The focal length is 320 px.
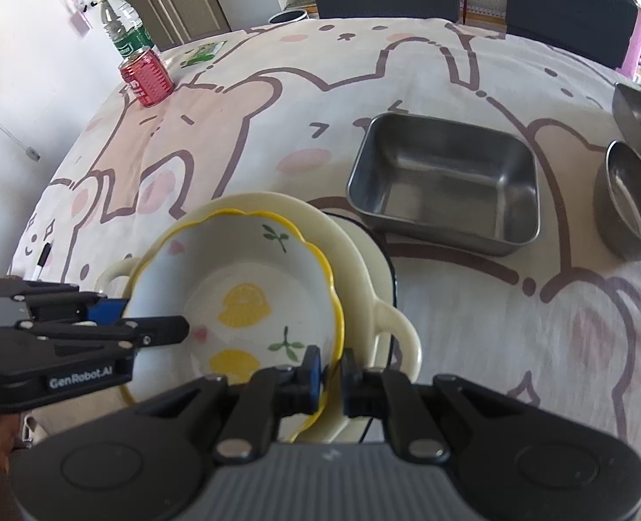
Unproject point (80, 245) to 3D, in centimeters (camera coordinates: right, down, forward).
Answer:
(-31.2, -2.5, 33.6)

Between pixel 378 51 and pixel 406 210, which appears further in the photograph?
pixel 378 51

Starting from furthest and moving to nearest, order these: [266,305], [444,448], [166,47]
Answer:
[166,47], [266,305], [444,448]

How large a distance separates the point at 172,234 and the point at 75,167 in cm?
44.7

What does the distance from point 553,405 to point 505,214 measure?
6.15 inches

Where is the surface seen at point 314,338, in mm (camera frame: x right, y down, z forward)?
(-3, 40, 164)

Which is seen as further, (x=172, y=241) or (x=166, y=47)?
(x=166, y=47)

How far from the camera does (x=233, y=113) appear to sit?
36.6 centimetres

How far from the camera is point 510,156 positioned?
225mm

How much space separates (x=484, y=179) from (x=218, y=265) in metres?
0.227

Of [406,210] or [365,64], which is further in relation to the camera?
[365,64]

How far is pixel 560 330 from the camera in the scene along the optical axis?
0.618 ft

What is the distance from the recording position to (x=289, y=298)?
178 millimetres

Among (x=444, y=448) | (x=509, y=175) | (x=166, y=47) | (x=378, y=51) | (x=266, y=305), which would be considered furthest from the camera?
(x=166, y=47)

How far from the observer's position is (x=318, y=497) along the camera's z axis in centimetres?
4.3

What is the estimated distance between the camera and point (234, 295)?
19.1 cm

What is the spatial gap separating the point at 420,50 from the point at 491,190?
24.9 cm

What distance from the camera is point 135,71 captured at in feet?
1.222

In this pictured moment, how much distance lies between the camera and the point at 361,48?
38.1cm

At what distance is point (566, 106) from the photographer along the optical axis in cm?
27.5

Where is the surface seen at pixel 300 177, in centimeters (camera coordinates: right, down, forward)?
(-1.9, -7.7, 29.4)

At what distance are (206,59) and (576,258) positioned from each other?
60.2 cm

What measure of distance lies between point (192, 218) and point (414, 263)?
15.9 centimetres
